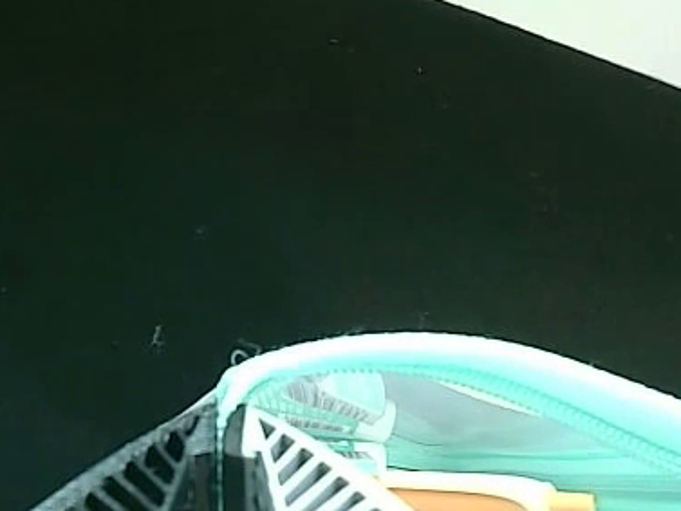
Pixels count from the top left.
The offset in depth of point <217, 235> relative to point <300, 504> is 16.7cm.
Of point <562, 69> and the orange pencil @ <488, 502>, nearest the camera position is the orange pencil @ <488, 502>.
The image puts point <441, 371> at a depth of 17.6cm.
The distance between the camera and point <560, 463> comes out to 19.3cm.
